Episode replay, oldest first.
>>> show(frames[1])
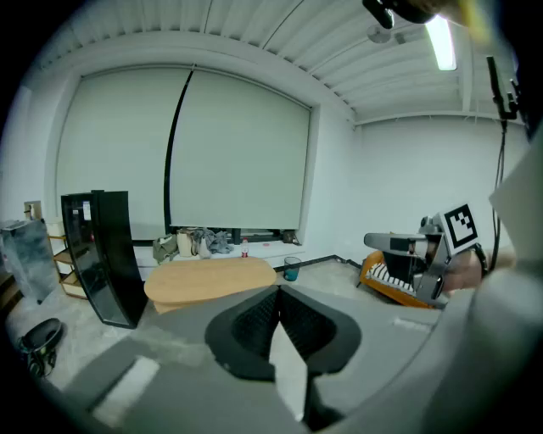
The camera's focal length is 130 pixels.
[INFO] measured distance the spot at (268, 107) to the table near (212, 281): 2.0 m
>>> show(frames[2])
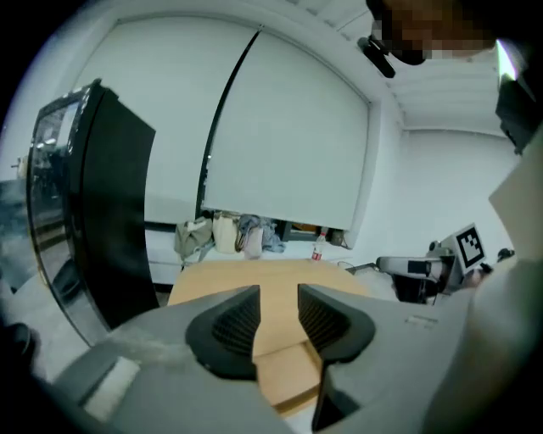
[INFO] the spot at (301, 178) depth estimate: 1.2 m
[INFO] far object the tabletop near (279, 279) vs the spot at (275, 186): the spot at (275, 186)
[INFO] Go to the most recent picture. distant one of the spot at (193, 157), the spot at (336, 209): the spot at (336, 209)
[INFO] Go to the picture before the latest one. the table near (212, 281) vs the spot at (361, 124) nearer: the table near (212, 281)
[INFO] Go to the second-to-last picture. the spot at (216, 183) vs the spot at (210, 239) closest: the spot at (210, 239)
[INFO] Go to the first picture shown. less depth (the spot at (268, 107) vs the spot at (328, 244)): the spot at (268, 107)
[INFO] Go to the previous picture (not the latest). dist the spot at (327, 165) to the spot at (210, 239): 1.8 m
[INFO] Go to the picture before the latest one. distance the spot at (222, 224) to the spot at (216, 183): 0.5 m
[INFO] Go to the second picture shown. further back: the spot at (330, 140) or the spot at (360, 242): the spot at (360, 242)
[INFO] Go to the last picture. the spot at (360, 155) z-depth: 1.4 m
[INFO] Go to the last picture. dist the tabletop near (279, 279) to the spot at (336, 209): 1.1 m
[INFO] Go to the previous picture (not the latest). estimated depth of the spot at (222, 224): 1.5 m
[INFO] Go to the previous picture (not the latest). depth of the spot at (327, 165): 1.8 m
